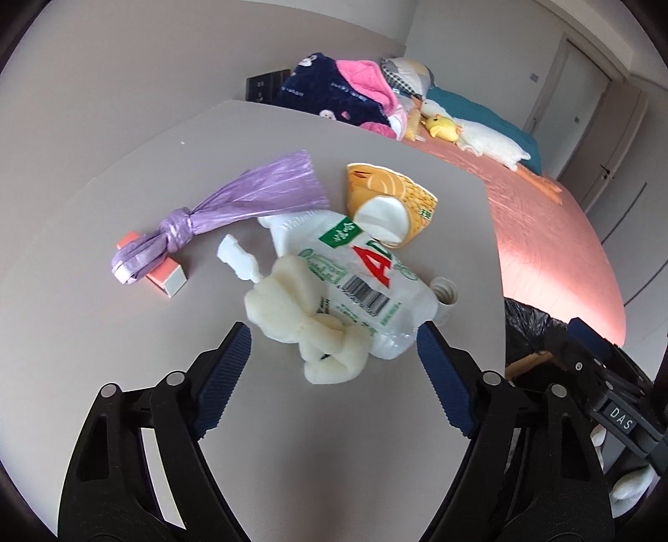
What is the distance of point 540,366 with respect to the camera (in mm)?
384

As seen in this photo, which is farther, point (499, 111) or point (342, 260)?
point (499, 111)

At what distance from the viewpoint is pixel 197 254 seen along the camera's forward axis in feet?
0.576

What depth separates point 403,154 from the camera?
1.117 feet

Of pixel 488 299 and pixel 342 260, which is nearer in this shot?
pixel 342 260

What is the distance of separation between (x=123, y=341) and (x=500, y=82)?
317.7cm

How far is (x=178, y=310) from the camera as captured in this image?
0.146 metres

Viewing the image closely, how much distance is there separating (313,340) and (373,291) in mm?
44

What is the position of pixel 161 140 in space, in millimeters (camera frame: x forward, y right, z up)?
(275, -248, 179)

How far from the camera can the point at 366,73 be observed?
44.8 cm

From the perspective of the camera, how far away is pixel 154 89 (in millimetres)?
228

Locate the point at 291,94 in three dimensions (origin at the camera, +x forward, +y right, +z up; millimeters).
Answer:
(470, -96, 378)

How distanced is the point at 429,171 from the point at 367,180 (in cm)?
14.7

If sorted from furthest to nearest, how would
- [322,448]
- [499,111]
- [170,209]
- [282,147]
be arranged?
[499,111], [282,147], [170,209], [322,448]

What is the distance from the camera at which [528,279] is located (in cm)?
74.8

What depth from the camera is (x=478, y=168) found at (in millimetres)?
1092

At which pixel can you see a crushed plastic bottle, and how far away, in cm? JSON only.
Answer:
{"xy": [367, 267], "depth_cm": 15.5}

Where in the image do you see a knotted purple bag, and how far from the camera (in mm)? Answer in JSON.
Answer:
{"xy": [234, 213], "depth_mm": 150}

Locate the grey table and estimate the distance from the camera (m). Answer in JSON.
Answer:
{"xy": [125, 316], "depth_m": 0.132}

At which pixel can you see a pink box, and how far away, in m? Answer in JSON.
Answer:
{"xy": [169, 279], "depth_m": 0.141}

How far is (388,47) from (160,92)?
1730 mm

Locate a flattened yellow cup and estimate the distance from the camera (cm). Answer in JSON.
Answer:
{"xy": [392, 204], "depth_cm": 18.9}
